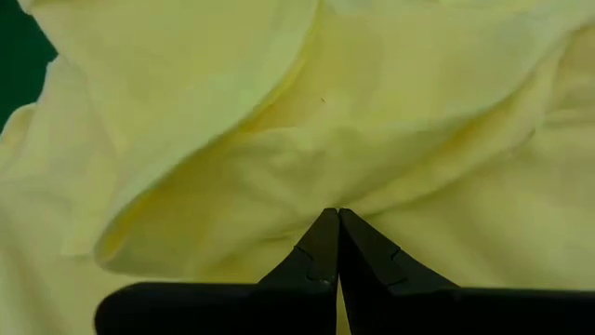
Query: What's the camera's distance to the yellow garment located at (331, 201)? Tell me briefly.
Result: Roughly 4.4 inches.
Query: camera to point (518, 228) distance pls
Tell me briefly.
Result: Its depth is about 3.9 inches.
Query: What's the camera depth reading for point (577, 109)? Tell me briefly.
Result: 4.0 inches or so.
Query: I'd like the distance from the camera to point (491, 212). Tell me briefly.
Result: About 4.0 inches.
Query: Range to point (456, 100)? Tell me briefly.
Result: 4.2 inches or so.
Query: Estimate how far from the lens point (419, 105) is. Tell me briefly.
Result: Point (419, 105) sits about 4.3 inches away.
Query: Depth to point (466, 241), please. Tell me briefly.
Result: That's 4.0 inches.
Query: Not the pixel distance, the real one: how far is the yellow garment located at (331, 201) from point (518, 228)? Tell me briefly.
Result: Best guess: 2.4 inches.
